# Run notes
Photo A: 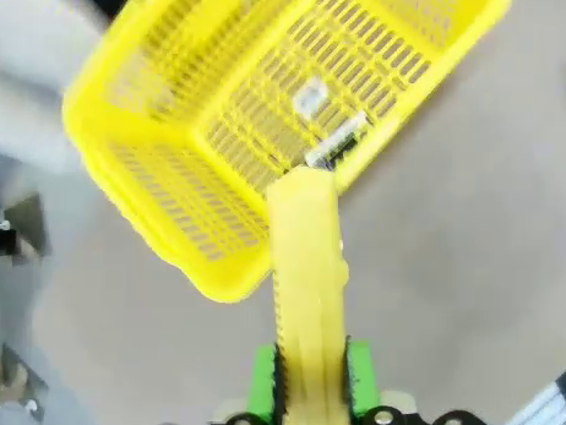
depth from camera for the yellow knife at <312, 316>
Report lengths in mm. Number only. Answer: 156
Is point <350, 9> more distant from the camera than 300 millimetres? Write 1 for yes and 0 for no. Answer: 1
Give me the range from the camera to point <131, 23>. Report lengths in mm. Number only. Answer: 380
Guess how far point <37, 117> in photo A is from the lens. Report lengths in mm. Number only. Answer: 580
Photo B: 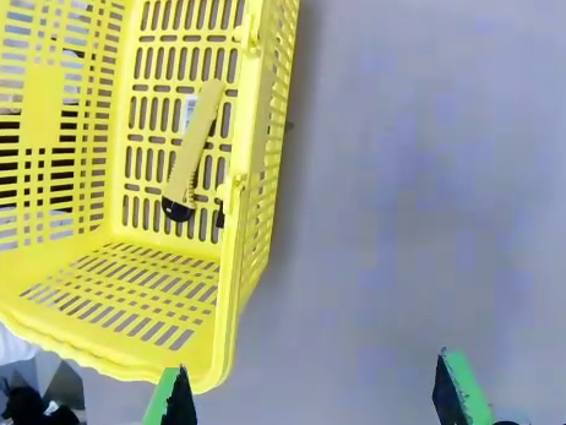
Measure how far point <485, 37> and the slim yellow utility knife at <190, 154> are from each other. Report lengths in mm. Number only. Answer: 305
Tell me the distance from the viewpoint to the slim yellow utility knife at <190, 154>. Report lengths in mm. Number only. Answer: 433
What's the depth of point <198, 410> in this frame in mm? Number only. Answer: 496
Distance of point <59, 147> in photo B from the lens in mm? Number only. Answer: 400
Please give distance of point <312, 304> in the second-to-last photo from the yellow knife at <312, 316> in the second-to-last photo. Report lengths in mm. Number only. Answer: 4
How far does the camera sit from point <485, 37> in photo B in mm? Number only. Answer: 355
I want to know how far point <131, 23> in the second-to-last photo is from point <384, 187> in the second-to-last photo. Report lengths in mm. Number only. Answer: 322
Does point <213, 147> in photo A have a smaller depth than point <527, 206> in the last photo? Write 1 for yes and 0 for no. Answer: 0
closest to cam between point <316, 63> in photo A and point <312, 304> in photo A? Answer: point <312, 304> in photo A
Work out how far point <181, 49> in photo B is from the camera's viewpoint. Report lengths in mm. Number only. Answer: 435
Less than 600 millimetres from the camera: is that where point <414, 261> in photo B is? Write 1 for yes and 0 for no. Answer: 1
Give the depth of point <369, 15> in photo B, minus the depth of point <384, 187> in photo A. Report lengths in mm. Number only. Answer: -114
